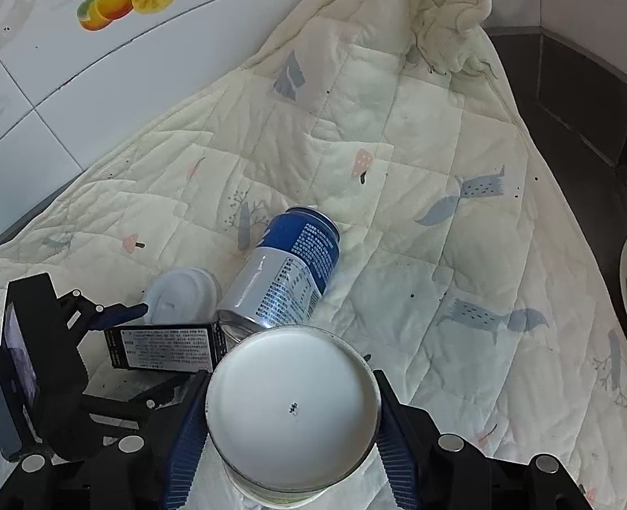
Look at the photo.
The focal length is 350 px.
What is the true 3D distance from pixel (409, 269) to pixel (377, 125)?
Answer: 12.3 cm
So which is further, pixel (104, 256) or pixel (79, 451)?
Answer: pixel (104, 256)
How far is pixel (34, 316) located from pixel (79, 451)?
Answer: 10.0 cm
